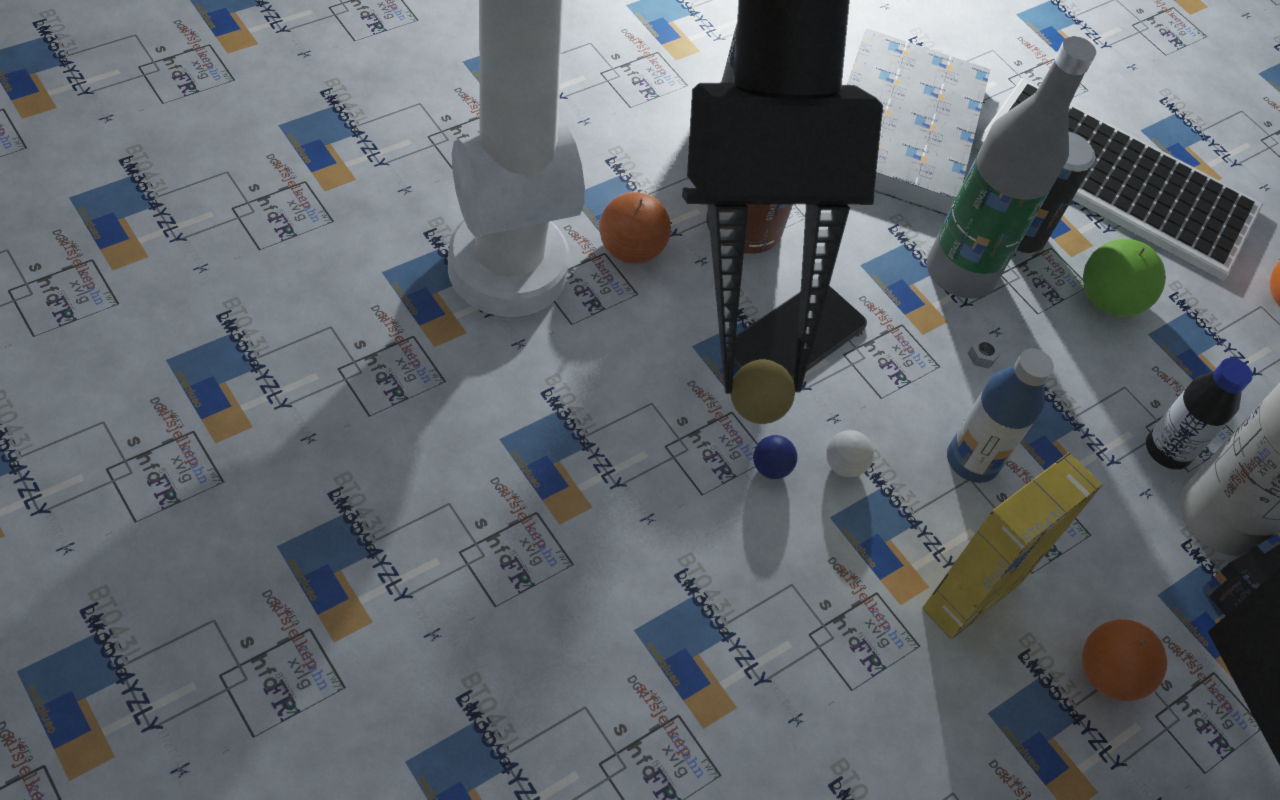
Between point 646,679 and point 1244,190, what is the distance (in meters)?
0.931

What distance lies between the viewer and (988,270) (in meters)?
1.392

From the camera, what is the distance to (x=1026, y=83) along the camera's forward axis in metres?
1.607

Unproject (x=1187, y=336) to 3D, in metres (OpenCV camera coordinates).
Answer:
(0.565, -0.065, 1.444)

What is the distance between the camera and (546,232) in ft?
4.245

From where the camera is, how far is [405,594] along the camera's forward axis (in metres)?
1.154

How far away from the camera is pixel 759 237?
1.391 m

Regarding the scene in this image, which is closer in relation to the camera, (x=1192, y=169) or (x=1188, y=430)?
(x=1188, y=430)

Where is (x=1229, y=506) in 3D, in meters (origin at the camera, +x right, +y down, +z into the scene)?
(0.528, 0.095, 1.254)

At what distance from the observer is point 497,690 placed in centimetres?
112.0

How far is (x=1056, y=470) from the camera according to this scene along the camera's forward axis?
1106mm

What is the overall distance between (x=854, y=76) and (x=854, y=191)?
799 millimetres

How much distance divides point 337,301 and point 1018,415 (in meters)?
0.627

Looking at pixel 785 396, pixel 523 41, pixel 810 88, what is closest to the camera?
pixel 810 88

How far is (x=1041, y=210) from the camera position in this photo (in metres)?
1.417

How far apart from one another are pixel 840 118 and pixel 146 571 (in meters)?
0.688

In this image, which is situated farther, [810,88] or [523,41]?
[523,41]

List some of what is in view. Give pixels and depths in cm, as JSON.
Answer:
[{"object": "bottle", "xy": [1009, 180], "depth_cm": 129.1}]
